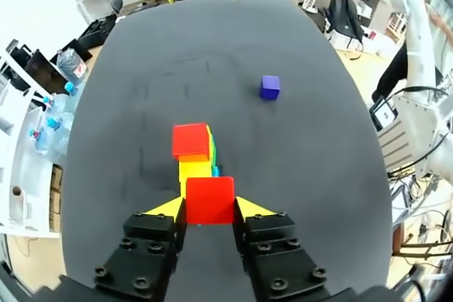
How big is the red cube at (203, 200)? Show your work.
Physical size ≈ 3.0 cm
Edge pixels: (186, 201), (234, 200)
Apparent size = sqrt((234 - 186)^2 + (201 - 200)^2) = 48 px
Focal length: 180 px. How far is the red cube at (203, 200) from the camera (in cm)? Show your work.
Depth = focal length * physical size / apparent size = 180 * 3.0 / 48 = 11.2 cm
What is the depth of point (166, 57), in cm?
38.4
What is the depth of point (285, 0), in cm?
46.7
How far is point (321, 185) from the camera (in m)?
0.23
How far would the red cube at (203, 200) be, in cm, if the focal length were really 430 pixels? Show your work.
Depth = focal length * physical size / apparent size = 430 * 3.0 / 48 = 26.9 cm
